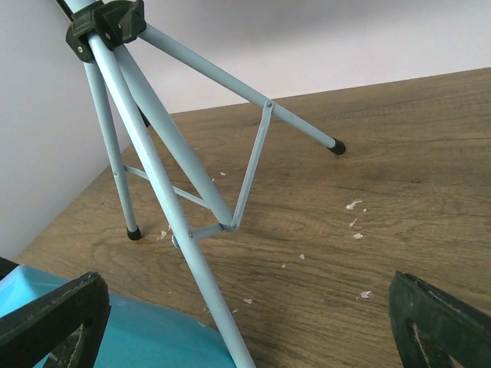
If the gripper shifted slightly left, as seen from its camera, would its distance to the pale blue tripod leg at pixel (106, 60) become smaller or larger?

Smaller

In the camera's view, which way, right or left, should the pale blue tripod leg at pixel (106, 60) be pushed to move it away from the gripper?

Left

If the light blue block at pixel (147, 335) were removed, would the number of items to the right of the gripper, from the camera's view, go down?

No

